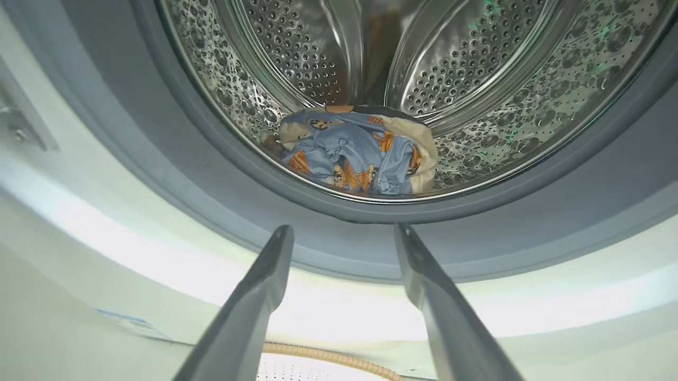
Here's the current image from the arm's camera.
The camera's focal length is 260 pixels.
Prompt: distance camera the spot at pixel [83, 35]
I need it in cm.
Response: Approximately 9.1 cm.

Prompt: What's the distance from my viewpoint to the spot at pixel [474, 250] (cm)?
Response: Approximately 16.8 cm.

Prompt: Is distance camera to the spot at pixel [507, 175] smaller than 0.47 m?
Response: Yes.

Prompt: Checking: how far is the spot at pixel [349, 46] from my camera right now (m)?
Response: Approximately 0.374 m.

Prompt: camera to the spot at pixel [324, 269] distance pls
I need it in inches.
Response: Approximately 6.8 in.

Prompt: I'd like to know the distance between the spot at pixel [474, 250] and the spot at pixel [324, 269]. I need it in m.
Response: Approximately 0.101 m.

